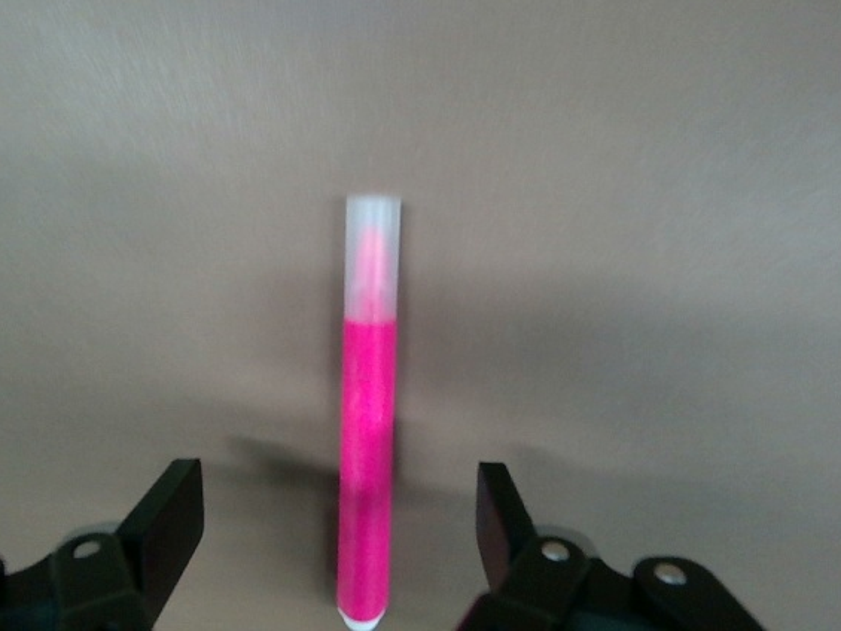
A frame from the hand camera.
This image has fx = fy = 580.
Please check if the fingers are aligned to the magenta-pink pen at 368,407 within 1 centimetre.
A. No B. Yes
A.
